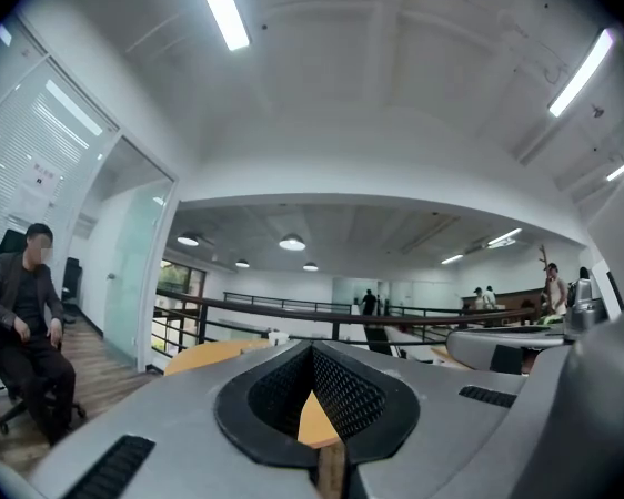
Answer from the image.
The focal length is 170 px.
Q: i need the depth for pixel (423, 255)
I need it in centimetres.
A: 655.3 cm.
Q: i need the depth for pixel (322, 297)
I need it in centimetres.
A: 651.4 cm.
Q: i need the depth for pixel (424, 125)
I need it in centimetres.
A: 188.9 cm.
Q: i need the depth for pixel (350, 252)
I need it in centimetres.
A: 675.6 cm.
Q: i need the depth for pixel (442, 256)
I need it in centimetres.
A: 632.5 cm.
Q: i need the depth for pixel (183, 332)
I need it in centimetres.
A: 144.7 cm.
